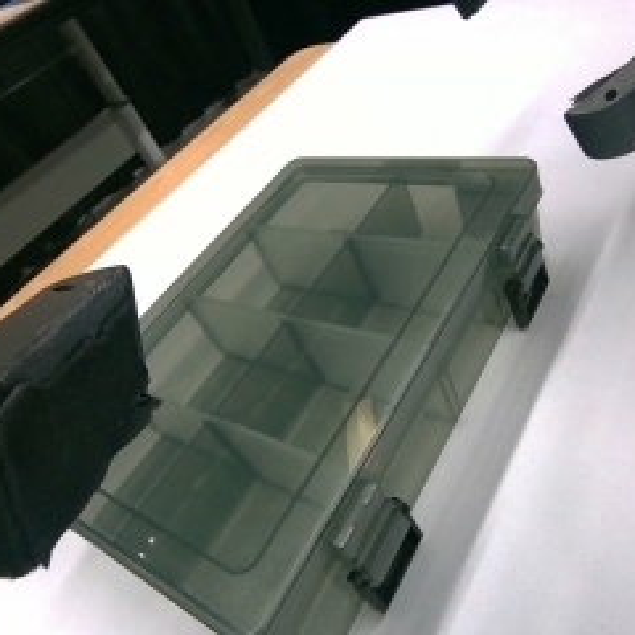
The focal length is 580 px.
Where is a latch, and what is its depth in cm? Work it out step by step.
Location: (379, 535)
Opposite edges: (352, 584), (394, 499)
Apparent size = √((394 - 352)² + (584 - 499)²) = 95 px
Actual size ≈ 2.5 cm
Distance = focal length × actual size / apparent size = 580 × 2.5 / 95 = 15.3 cm
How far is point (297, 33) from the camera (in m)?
1.567
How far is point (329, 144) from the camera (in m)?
0.411
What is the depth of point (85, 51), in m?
1.614
